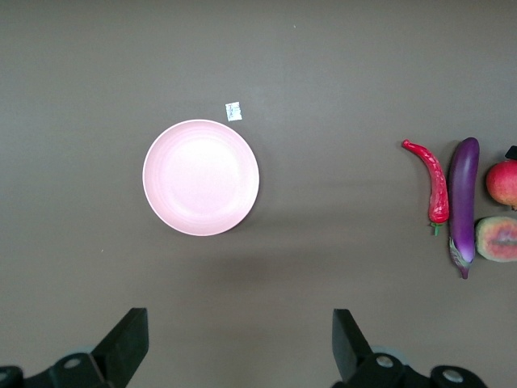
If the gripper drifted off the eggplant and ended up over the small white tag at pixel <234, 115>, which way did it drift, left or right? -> left
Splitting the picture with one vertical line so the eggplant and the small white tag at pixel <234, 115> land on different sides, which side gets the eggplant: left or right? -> right
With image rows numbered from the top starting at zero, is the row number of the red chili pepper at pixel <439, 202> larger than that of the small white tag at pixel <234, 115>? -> yes
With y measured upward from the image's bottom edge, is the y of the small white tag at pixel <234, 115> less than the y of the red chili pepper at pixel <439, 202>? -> no
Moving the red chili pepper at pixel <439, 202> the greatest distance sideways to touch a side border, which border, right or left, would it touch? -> left
